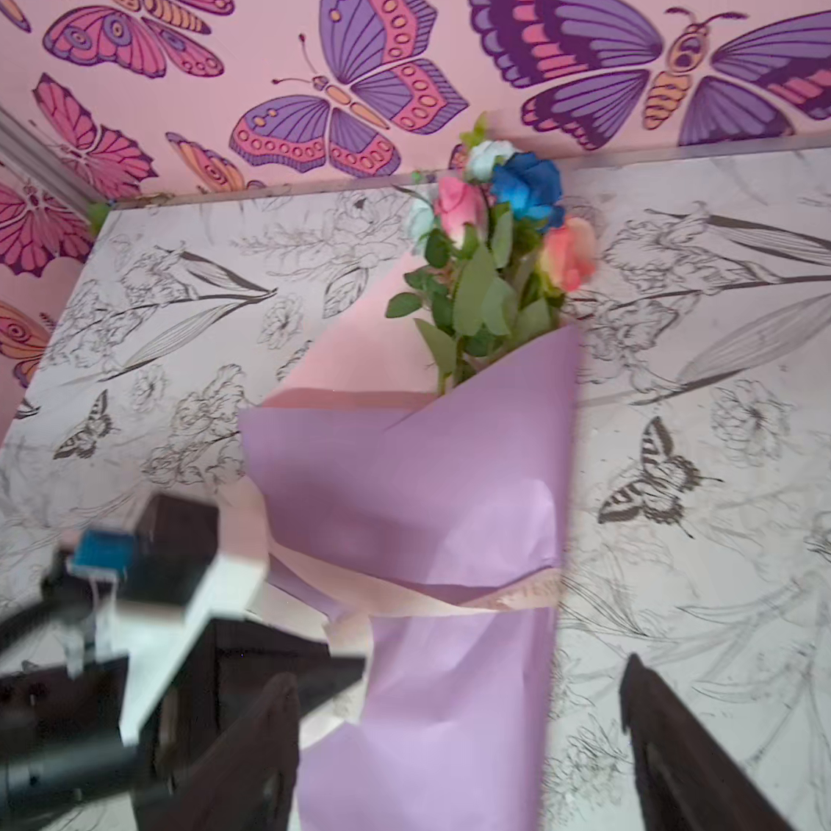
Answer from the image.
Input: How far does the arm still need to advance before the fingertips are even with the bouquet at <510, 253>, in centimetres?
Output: around 34.8 cm
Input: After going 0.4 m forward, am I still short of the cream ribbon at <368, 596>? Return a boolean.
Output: false
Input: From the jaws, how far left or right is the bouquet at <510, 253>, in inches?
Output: 1.7 in right
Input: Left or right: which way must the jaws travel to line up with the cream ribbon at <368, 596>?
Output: left
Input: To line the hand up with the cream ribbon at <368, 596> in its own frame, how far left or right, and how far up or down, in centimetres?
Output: 6.4 cm left and 18.6 cm down
